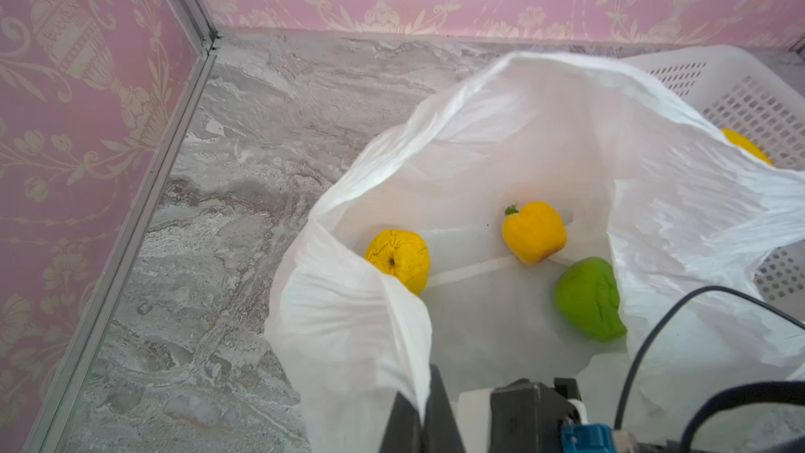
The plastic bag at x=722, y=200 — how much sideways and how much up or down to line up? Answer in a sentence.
Jog 7.5 inches right and 0.0 inches up.
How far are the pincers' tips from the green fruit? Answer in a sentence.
It's 10.9 inches.
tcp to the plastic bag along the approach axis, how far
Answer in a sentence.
The plastic bag is 4.5 inches ahead.
